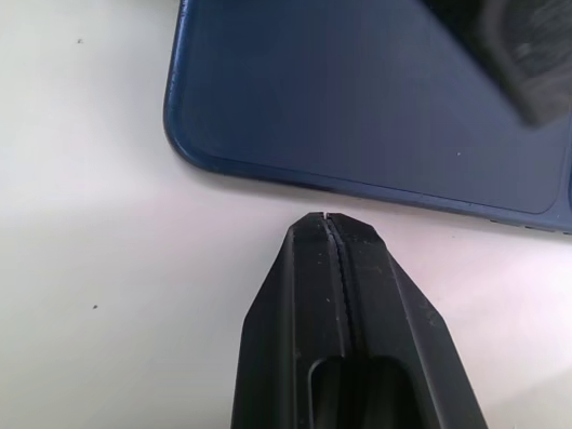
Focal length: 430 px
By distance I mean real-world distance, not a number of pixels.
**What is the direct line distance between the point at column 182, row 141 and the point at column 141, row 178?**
1.3 cm.

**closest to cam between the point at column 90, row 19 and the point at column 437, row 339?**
The point at column 437, row 339.

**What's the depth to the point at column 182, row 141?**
9.7 cm.

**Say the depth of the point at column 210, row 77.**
9.7 cm.

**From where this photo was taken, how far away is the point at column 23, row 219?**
9.2 cm.

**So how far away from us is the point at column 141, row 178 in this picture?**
9.8 cm.

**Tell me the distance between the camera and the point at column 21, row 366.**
8.9 cm.

